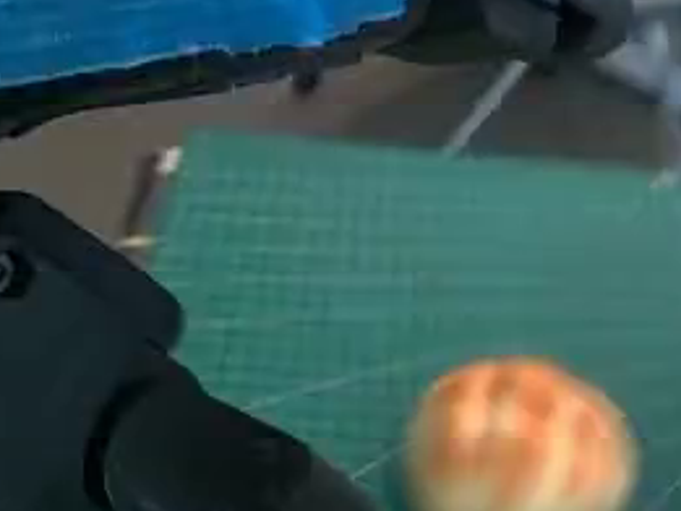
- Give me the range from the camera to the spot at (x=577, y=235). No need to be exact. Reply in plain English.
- The camera is 0.49 metres from the spot at (x=577, y=235).
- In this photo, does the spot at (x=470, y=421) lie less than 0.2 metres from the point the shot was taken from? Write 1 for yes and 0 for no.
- 0
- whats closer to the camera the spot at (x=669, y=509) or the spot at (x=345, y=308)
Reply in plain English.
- The spot at (x=669, y=509) sits closer.
